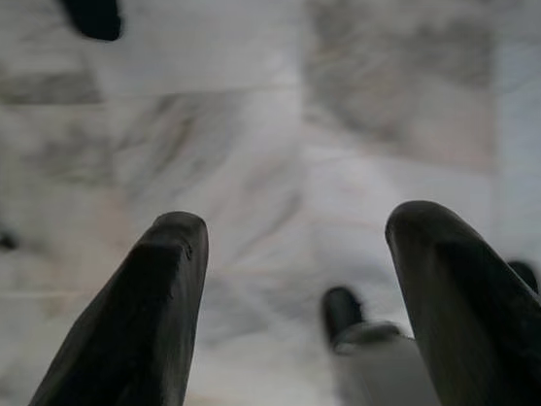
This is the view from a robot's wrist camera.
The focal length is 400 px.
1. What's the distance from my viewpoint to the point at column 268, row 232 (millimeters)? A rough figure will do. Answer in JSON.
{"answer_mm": 635}
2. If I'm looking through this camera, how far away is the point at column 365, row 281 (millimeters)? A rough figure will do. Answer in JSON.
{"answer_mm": 620}
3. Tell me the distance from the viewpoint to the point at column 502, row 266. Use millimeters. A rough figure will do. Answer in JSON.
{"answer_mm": 68}
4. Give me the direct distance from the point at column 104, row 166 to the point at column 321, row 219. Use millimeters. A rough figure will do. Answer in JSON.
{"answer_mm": 419}
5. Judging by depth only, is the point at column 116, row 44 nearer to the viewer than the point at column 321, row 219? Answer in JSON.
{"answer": false}
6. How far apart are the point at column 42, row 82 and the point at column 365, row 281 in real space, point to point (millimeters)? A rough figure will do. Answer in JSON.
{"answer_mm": 752}
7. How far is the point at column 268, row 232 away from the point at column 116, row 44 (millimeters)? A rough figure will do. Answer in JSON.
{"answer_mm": 500}
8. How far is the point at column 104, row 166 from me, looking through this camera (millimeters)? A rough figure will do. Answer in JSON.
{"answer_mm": 742}
